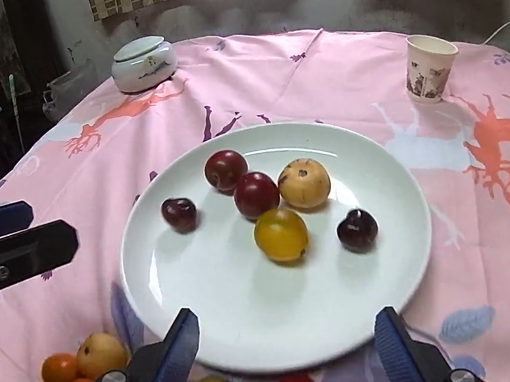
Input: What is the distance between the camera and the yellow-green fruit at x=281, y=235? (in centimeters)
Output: about 23.9 cm
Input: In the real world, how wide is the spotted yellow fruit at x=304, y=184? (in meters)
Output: about 0.044 m
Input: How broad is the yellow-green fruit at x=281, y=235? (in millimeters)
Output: about 38 mm
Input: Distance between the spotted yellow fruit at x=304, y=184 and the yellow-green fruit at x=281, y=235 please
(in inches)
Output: about 2.2 in
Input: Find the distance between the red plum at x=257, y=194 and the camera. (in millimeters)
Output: about 271 mm
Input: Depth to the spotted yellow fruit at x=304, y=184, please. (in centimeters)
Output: about 27.2 cm
